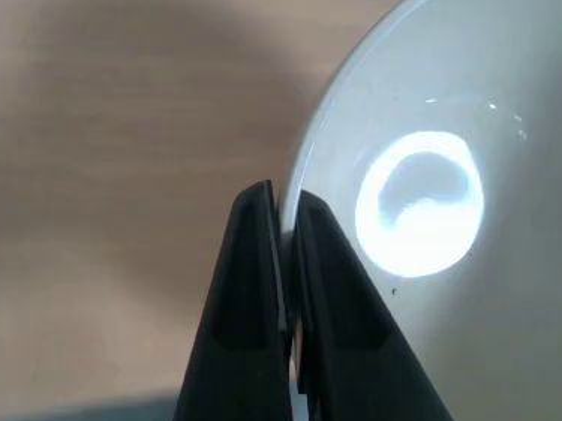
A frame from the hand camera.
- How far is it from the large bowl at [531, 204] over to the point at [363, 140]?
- 2.6 in
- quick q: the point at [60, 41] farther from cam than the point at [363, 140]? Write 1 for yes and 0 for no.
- 1
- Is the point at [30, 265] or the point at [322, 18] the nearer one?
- the point at [30, 265]
